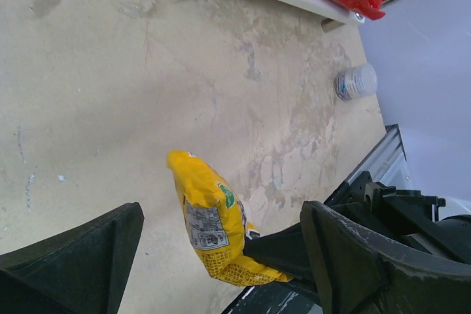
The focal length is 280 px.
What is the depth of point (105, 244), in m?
0.10
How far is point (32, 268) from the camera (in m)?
0.07
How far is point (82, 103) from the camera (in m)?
0.26
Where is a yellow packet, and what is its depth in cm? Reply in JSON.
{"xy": [218, 226], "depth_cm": 15.7}
